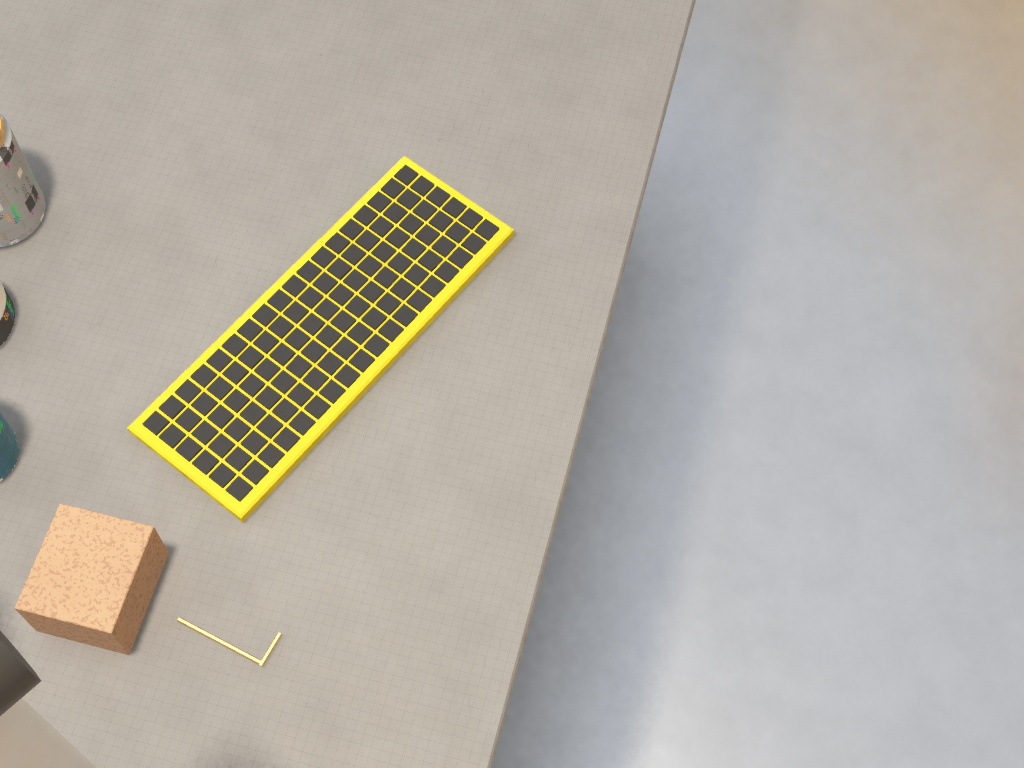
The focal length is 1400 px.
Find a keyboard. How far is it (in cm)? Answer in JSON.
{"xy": [320, 337], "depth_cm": 121.0}
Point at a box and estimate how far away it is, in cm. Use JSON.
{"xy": [93, 579], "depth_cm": 106.4}
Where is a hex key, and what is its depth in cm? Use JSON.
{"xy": [231, 646], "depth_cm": 109.9}
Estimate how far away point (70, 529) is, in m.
1.082
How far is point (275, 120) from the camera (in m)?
1.336
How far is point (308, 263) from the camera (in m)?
1.244
